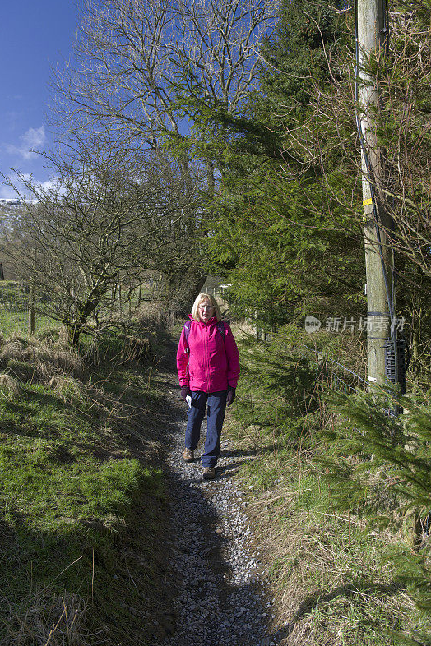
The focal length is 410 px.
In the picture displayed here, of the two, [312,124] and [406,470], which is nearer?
[406,470]

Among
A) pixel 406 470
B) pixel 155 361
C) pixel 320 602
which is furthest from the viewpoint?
pixel 155 361

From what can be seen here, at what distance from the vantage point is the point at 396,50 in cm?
362

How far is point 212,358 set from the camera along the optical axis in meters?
4.78

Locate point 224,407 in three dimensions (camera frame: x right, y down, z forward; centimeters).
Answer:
(10, 101, 491)

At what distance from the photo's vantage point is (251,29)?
16.2 metres

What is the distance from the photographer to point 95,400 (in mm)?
5804

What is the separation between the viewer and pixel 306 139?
4.39 m

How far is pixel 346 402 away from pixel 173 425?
5.08 metres

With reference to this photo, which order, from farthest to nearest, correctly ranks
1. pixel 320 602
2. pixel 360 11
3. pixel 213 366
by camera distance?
pixel 213 366
pixel 360 11
pixel 320 602

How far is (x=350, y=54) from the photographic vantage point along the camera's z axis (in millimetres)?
4164

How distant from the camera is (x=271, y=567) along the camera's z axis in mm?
3244

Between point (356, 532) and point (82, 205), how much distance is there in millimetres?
6898

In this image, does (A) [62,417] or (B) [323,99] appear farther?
(A) [62,417]

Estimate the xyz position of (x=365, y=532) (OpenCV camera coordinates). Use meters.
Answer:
(0.79, 1.10, 2.15)

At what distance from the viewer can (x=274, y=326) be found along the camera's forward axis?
756 cm

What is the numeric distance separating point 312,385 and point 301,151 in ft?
10.9

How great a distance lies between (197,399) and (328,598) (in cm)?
267

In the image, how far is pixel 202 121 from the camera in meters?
6.24

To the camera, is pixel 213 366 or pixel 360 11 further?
pixel 213 366

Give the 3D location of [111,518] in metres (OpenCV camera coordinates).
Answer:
(-0.85, 1.59, 3.34)

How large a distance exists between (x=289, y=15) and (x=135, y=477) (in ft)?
38.8

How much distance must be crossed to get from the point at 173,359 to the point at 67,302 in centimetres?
438
